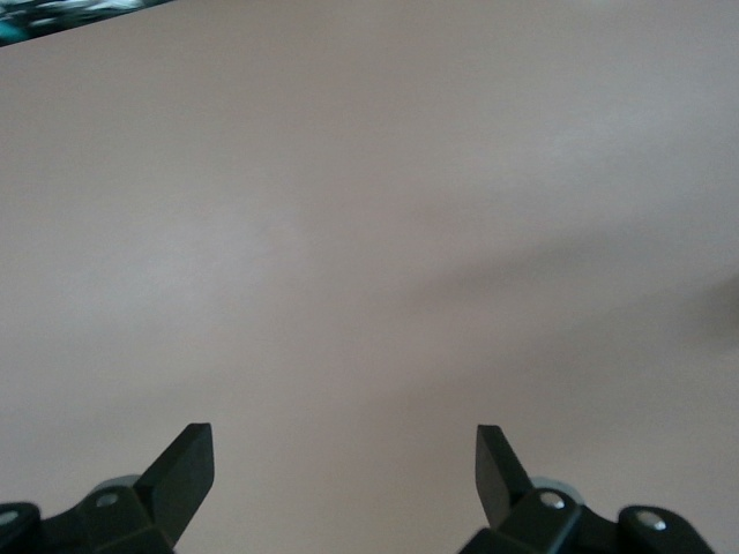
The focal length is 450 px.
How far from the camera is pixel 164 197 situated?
0.468 meters

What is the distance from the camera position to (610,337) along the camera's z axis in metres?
0.498

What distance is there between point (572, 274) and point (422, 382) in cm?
20.4

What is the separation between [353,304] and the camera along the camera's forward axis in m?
0.486

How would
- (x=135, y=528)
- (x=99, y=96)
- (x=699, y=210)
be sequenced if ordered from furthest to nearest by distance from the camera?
(x=699, y=210) → (x=99, y=96) → (x=135, y=528)

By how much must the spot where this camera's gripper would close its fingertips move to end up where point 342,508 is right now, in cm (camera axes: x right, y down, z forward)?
(-2.5, 19.9, 34.8)

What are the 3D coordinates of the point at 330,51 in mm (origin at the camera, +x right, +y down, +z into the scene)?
(-43, -236, 456)

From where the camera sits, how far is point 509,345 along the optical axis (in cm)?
49.6

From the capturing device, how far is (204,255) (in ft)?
1.560

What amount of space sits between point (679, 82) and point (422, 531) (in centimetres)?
57.0

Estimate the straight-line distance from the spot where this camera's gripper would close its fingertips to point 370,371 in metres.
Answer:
0.333

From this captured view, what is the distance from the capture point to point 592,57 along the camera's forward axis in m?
0.463

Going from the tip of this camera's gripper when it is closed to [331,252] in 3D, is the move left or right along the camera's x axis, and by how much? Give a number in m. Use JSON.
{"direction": "left", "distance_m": 0.034}

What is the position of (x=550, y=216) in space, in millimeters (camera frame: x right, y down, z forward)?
(191, -71, 481)

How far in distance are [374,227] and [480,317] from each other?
0.500ft

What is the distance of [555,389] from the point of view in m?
0.503

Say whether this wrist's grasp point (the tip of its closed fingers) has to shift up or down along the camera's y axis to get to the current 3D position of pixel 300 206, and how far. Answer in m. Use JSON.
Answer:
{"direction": "up", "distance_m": 0.142}

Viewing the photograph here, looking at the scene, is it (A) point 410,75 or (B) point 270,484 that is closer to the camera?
(A) point 410,75

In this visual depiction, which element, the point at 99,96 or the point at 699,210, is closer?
the point at 99,96

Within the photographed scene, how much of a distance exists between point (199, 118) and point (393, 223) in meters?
0.228

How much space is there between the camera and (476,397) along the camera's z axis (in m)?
0.502

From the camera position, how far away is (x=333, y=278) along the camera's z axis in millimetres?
482

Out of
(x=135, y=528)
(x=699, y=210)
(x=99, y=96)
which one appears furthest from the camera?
(x=699, y=210)

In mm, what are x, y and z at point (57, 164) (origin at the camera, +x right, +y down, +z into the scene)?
(-329, -122, 461)

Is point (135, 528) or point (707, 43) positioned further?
point (707, 43)

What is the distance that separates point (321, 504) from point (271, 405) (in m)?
0.131

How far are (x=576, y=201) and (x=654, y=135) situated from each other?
107 mm
